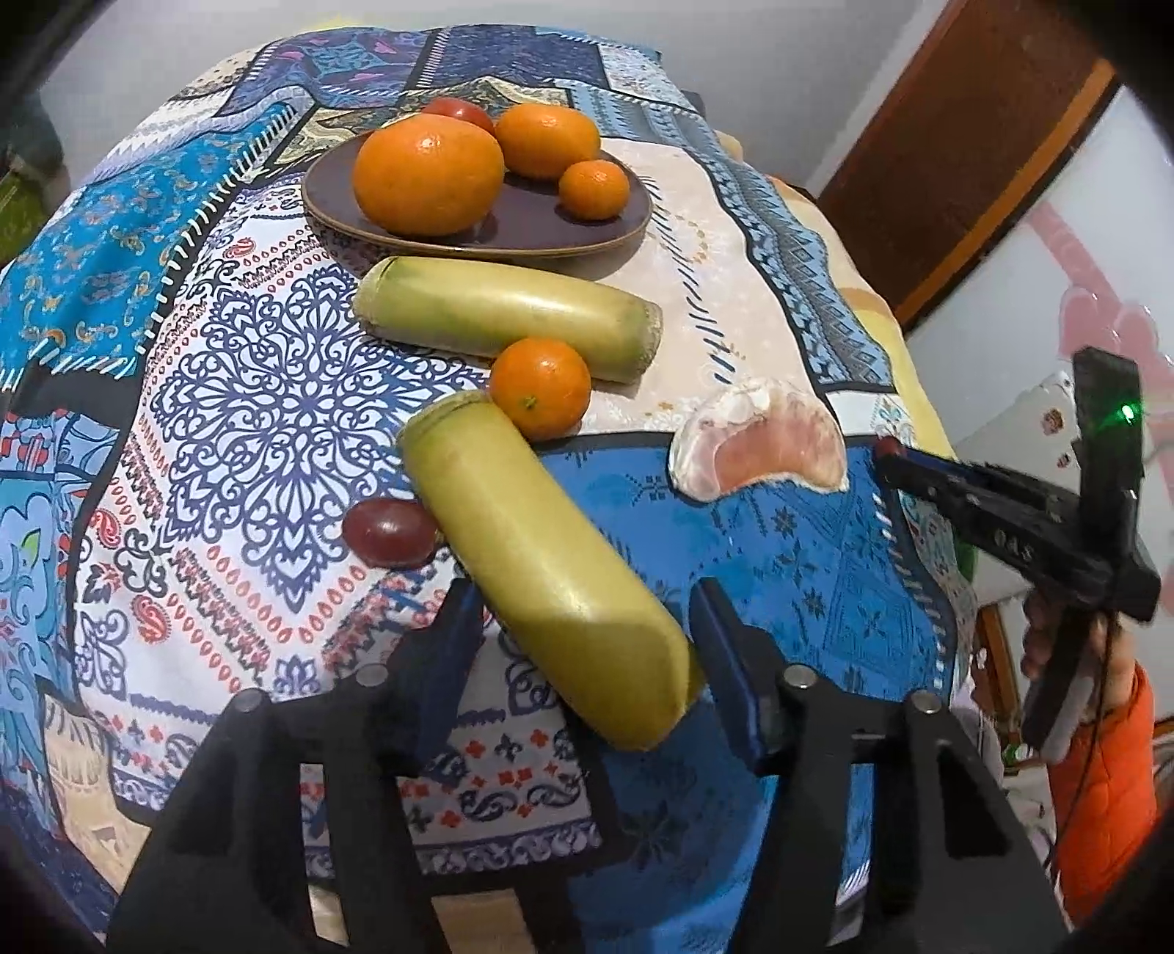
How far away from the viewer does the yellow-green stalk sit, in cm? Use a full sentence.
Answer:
The z-distance from the camera to the yellow-green stalk is 10.8 cm.
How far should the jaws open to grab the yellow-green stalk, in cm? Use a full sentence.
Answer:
The breadth of the yellow-green stalk is about 3.4 cm.
